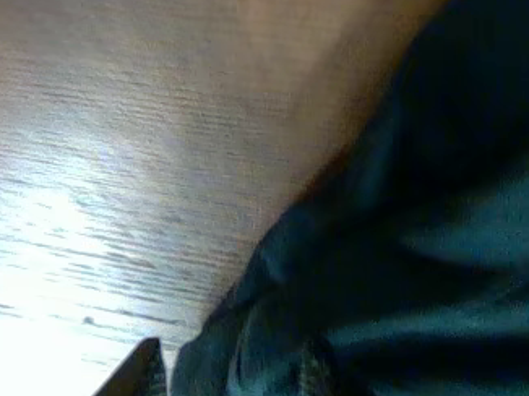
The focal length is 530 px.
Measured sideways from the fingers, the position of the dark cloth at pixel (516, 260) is 5.3 cm to the right.
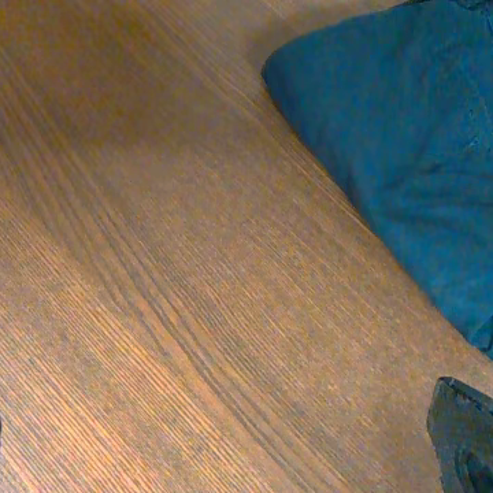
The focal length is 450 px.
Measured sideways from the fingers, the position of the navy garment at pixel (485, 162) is 19.3 cm to the right.
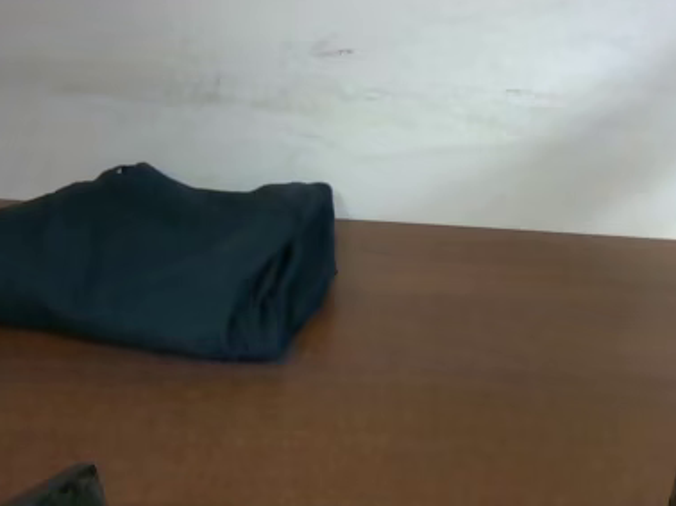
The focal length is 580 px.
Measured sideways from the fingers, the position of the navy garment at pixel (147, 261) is 17.9 cm to the left.
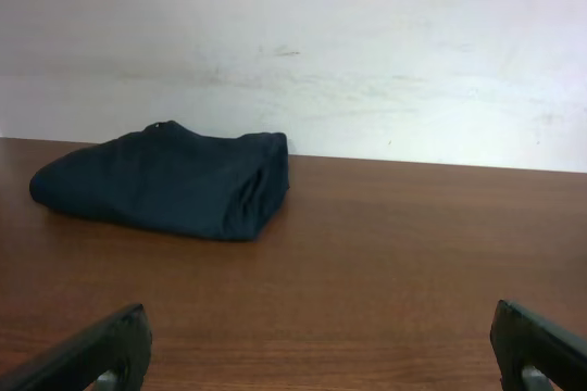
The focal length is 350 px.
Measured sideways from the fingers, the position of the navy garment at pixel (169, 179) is 18.7 cm to the left.
